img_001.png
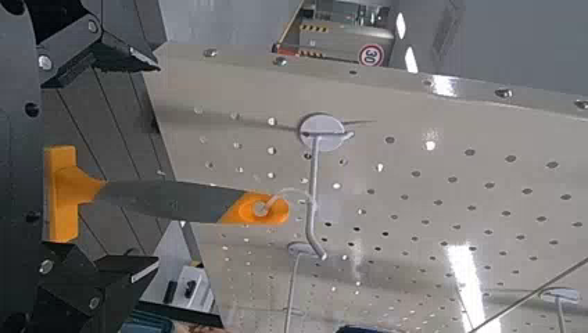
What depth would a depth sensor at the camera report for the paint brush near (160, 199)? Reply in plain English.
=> The estimated depth of the paint brush near (160, 199) from the camera is 170 millimeters.
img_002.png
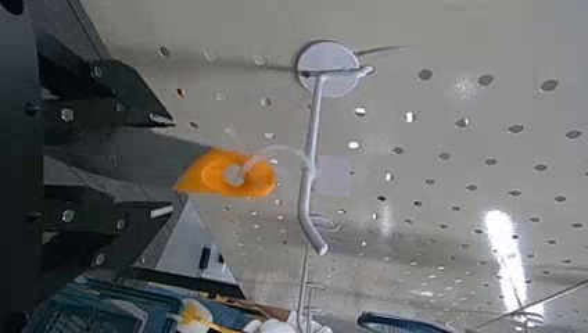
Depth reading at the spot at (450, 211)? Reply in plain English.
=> The camera sees the spot at (450, 211) at a depth of 240 millimeters.
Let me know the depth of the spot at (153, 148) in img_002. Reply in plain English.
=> Measured from the camera, the spot at (153, 148) in img_002 is 122 millimeters away.
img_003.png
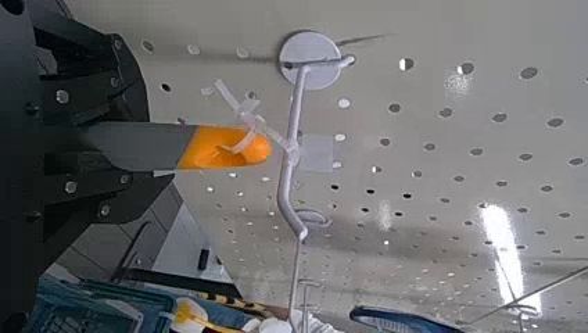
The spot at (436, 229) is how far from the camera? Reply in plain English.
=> The spot at (436, 229) has a depth from the camera of 272 millimeters.
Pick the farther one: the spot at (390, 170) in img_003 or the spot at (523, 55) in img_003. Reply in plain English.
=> Of the spot at (390, 170) in img_003 and the spot at (523, 55) in img_003, the one farther from the camera is the spot at (390, 170) in img_003.
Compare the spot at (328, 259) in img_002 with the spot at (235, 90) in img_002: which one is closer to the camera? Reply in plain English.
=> Comparing the spot at (328, 259) in img_002 with the spot at (235, 90) in img_002, the nearer to the camera is the spot at (235, 90) in img_002.
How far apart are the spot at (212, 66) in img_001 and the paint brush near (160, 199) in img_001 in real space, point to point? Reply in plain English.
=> The segment joining the spot at (212, 66) in img_001 and the paint brush near (160, 199) in img_001 has a length of 94 millimeters.
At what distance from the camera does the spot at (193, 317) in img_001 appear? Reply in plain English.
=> From the look of it, the spot at (193, 317) in img_001 is 607 millimeters from the camera.
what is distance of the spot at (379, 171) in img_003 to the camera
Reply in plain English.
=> The z-distance from the camera to the spot at (379, 171) in img_003 is 223 millimeters.
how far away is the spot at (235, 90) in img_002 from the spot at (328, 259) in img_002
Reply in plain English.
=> Straight-line distance, the spot at (328, 259) in img_002 to the spot at (235, 90) in img_002: 246 millimeters.
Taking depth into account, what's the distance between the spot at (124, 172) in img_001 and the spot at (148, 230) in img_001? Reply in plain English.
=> The estimated distance from the spot at (148, 230) in img_001 to the spot at (124, 172) in img_001 is 204 millimeters.
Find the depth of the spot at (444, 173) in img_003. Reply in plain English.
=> The estimated depth of the spot at (444, 173) in img_003 from the camera is 212 millimeters.
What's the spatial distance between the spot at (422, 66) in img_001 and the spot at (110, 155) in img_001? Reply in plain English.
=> As the crow flies, the spot at (422, 66) in img_001 to the spot at (110, 155) in img_001 is 3186 millimeters.
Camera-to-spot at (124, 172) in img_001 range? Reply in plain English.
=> Looking through the camera, the spot at (124, 172) in img_001 is about 648 millimeters away.
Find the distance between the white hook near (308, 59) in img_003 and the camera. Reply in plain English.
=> The white hook near (308, 59) in img_003 sits 157 millimeters from the camera.
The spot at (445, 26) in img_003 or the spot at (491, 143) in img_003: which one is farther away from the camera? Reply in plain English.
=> Measured from the camera, the farther of the spot at (445, 26) in img_003 and the spot at (491, 143) in img_003 is the spot at (491, 143) in img_003.
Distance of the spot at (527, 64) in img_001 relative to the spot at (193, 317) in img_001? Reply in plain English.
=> As the crow flies, the spot at (193, 317) in img_001 to the spot at (527, 64) in img_001 is 2799 millimeters.
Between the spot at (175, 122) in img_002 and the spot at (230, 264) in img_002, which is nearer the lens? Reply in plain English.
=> Looking at the spot at (230, 264) in img_002 and the spot at (175, 122) in img_002, the camera sits closer to the spot at (175, 122) in img_002.
